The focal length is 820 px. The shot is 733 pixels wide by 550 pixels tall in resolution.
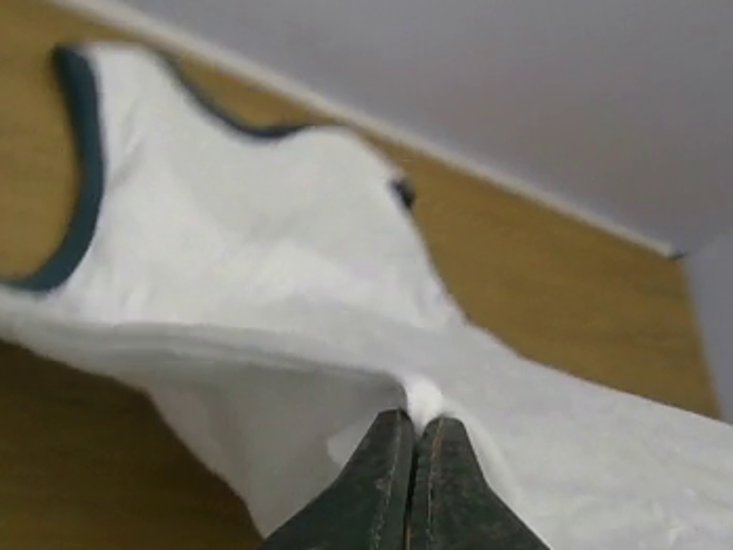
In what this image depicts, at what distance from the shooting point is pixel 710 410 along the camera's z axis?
94.8cm

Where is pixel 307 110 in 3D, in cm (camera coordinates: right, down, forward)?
(-5.1, -14.8, 76.6)

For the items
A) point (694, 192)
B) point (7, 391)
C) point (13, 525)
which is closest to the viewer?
point (13, 525)

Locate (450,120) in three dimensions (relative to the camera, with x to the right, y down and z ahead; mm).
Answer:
(83, -150, 811)

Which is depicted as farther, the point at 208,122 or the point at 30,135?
the point at 208,122

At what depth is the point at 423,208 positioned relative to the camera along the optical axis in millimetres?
812

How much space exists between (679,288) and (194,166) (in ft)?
2.216

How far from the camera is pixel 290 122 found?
74.3 centimetres

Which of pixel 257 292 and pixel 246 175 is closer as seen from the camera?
pixel 257 292

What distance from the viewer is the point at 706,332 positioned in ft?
3.317

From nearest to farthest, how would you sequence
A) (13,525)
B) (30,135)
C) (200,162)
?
(13,525), (30,135), (200,162)

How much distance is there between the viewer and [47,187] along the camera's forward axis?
1.930 ft

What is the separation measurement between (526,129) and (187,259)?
15.42 inches

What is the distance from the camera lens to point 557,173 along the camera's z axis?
2.938 feet

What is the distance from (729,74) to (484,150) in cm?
25.0

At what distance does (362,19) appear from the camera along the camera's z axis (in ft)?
2.286

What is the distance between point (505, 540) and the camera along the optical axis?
8.4cm

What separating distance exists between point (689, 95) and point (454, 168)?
247mm

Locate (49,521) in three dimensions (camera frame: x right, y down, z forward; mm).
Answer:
(-180, 141, 479)

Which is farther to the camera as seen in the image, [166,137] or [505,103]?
[505,103]

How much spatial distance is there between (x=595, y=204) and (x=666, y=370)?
0.699 feet

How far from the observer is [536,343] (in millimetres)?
817

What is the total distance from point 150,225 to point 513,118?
1.262 ft
